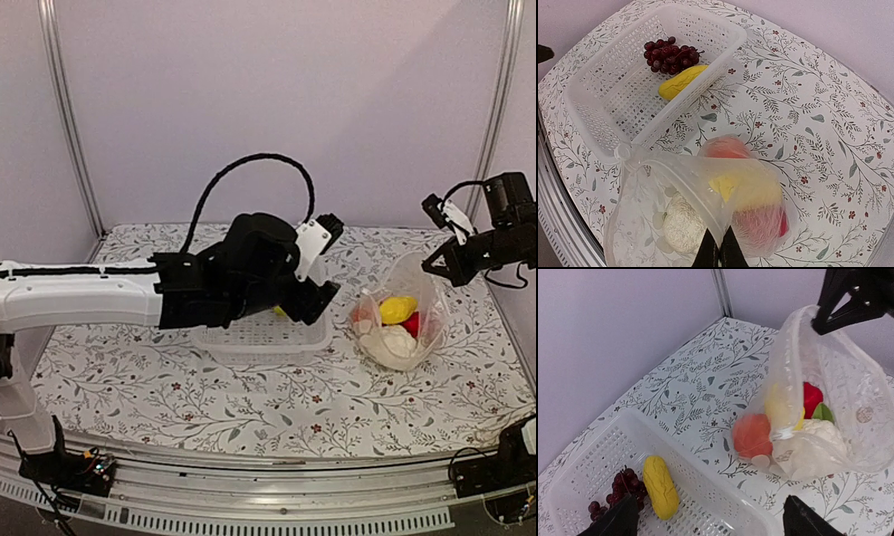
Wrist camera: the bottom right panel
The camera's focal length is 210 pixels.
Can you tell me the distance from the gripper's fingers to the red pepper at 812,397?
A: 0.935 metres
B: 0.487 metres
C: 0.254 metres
C

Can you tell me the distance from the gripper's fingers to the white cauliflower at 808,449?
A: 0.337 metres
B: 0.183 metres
B

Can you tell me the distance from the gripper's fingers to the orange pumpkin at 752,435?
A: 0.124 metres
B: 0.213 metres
B

